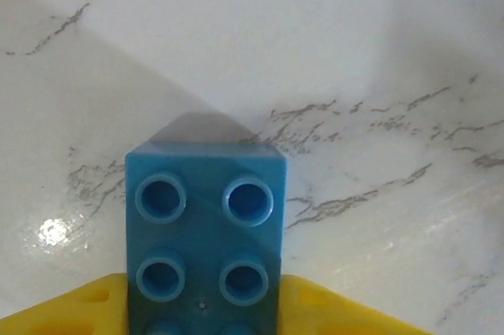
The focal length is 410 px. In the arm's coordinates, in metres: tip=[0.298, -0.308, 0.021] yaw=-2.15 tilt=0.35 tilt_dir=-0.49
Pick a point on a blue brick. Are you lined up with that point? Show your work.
Blue brick: pixel (206, 280)
Spot straight below the gripper: (203, 300)
Gap right in the picture ≈ 0.001 m
Gap up in the picture ≈ 0.010 m
Picture right, in the arm's axes = (cos(yaw), sin(yaw)) = (cos(-2.15), sin(-2.15)) = (-0.547, -0.837)
Picture up, in the arm's axes = (-sin(yaw), cos(yaw)) = (0.837, -0.547)
Move = gap right × picture right + gap up × picture up = 0.001 × (-0.547, -0.837) + 0.010 × (0.837, -0.547) = (0.008, -0.006) m
Target = tip + move = (0.298, -0.308) + (0.008, -0.006) = (0.306, -0.314) m
Distance to move = √(0.008² + (-0.006)²) = 0.010 m
Lined up (within 0.02 m)? 0.010 < 0.02, so yes
